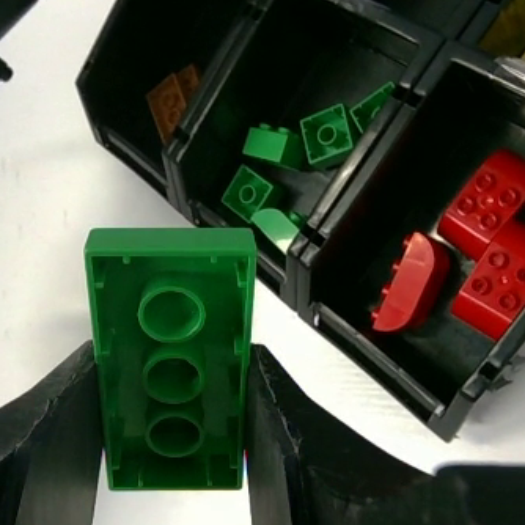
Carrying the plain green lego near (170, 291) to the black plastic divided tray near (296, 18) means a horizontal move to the right in the frame.
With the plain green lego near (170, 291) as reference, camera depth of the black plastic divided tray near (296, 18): farther.
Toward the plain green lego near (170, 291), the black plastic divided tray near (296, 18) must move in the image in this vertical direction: down.
